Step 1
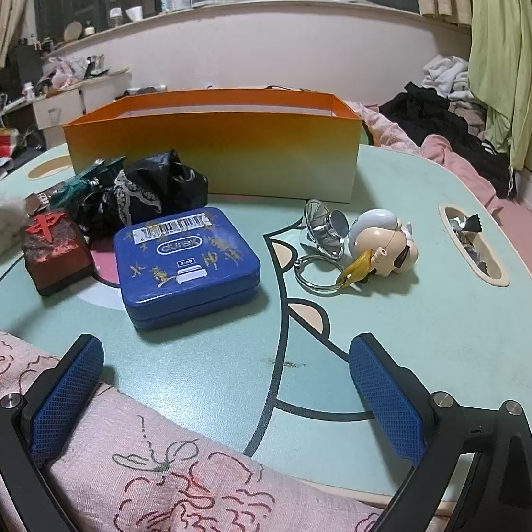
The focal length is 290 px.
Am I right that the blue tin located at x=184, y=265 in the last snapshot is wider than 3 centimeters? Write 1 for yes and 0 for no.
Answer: 1
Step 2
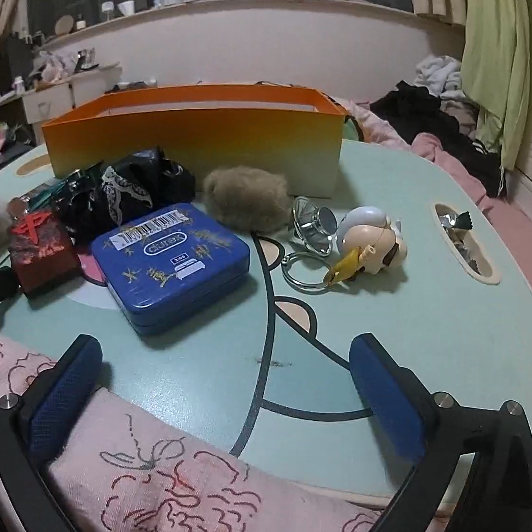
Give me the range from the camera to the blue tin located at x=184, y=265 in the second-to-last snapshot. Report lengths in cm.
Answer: The depth is 13.5 centimeters.
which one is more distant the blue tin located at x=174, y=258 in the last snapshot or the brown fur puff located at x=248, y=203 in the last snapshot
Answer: The brown fur puff, it's more distant.
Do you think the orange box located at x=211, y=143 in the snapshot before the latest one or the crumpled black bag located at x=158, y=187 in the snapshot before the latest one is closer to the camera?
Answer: The crumpled black bag, it seems.
